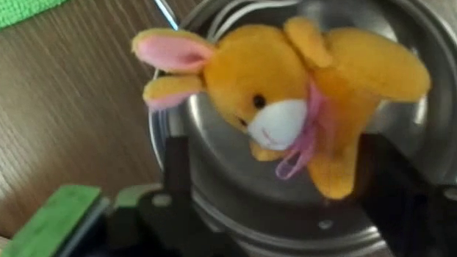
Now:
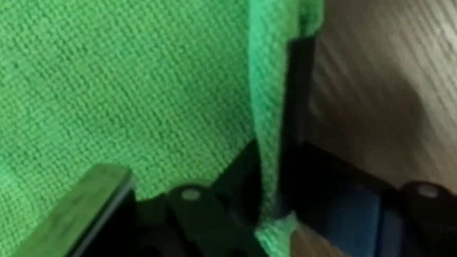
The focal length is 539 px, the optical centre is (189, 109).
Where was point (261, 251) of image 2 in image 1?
on the gripper
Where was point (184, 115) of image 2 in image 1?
out of view
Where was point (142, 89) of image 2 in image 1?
out of view
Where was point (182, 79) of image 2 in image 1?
out of view
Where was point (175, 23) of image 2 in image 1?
out of view
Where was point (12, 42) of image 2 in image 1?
out of view
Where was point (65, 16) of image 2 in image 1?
out of view
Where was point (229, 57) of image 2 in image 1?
out of view
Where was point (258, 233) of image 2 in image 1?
on the gripper
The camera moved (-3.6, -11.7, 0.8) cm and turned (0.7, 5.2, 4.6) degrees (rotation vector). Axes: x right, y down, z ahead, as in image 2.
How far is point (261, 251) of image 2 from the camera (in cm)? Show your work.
In image 1: it moves with the camera, so can't triangulate
Depth ~ 9.8 cm
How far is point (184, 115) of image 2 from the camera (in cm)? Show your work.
In image 1: out of view, so can't triangulate
Depth ~ 15.8 cm
